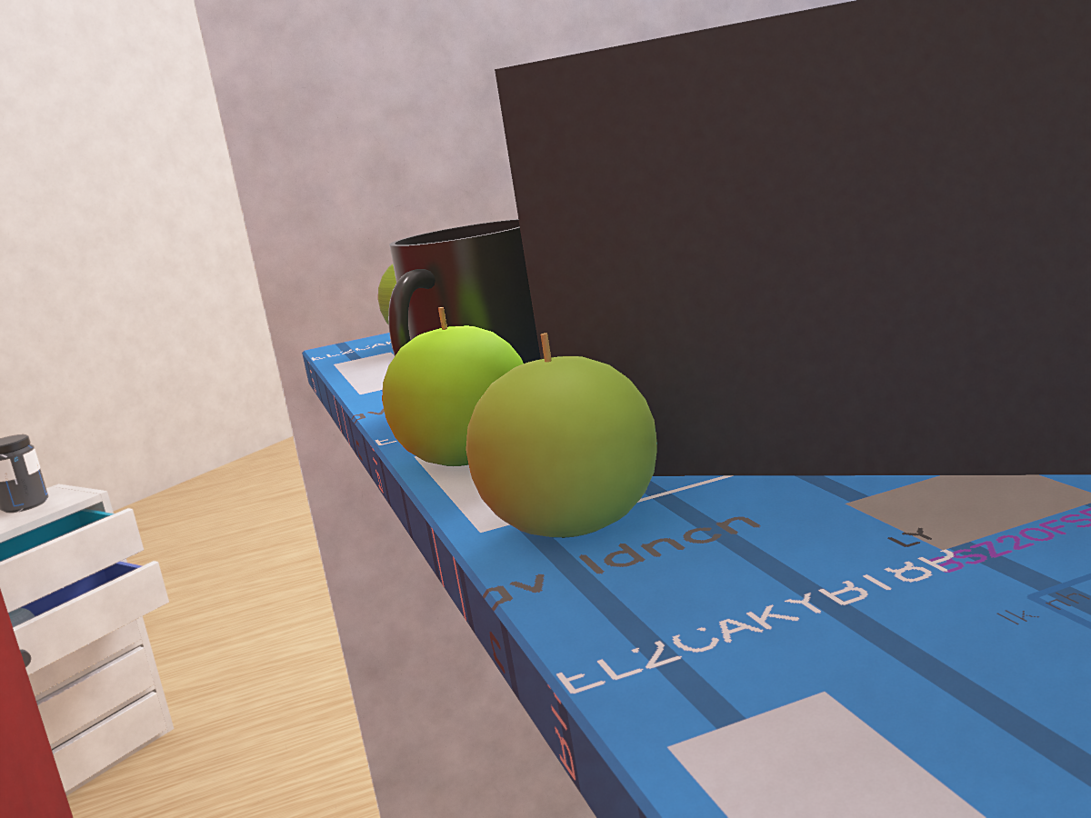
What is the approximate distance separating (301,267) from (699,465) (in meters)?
0.735

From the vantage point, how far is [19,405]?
2.947 meters

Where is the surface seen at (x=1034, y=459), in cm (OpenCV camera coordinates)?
(17.4, 1.8, 36.9)

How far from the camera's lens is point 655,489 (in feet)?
1.367

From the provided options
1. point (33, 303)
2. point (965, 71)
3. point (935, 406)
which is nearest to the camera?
point (965, 71)

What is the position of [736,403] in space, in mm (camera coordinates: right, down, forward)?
(75, -2, 408)

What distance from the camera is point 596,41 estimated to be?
3.673 ft

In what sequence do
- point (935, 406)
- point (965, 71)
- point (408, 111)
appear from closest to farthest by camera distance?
point (965, 71)
point (935, 406)
point (408, 111)

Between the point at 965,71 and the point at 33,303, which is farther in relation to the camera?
the point at 33,303

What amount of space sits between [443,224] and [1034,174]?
817 mm

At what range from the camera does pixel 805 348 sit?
0.390 m

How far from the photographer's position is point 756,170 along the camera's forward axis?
378 mm

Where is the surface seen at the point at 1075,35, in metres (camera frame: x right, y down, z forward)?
(0.167, -0.117, 0.326)

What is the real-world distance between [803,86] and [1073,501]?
0.168 metres

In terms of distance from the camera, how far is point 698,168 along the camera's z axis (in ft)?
1.267

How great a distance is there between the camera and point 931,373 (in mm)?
375

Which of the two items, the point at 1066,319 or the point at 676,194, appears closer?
the point at 1066,319

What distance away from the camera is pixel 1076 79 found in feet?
1.081

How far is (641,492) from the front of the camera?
0.371 m

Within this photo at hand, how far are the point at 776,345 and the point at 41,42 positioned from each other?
315.8 cm

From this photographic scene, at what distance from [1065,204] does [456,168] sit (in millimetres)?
822

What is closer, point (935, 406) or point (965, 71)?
point (965, 71)

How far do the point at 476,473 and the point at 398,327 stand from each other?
178 mm
